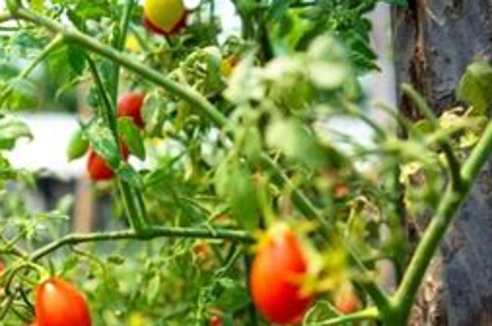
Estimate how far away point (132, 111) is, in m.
1.069
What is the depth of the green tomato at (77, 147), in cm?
102.0
